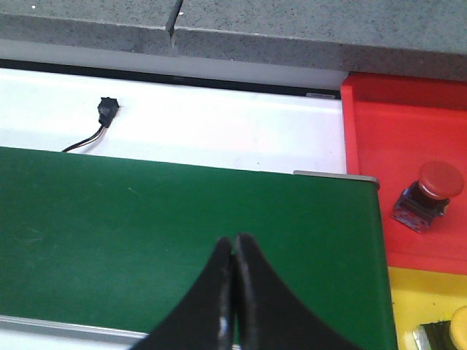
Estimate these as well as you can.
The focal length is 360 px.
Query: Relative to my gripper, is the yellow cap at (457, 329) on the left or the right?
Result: Right
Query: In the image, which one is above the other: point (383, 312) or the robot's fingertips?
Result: The robot's fingertips
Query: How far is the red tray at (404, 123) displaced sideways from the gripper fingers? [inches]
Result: Right by 8.5 in
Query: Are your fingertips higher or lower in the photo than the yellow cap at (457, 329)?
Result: Higher
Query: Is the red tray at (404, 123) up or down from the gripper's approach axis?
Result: Down
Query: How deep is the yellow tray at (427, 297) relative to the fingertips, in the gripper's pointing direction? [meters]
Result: 0.179 m
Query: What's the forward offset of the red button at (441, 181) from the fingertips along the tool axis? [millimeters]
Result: 202 mm
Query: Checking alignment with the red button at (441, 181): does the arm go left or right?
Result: Right
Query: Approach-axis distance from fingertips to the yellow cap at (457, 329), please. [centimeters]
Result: 10.2 cm
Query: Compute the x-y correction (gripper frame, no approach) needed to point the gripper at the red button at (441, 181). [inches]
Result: Right by 7.2 in / down by 2.2 in
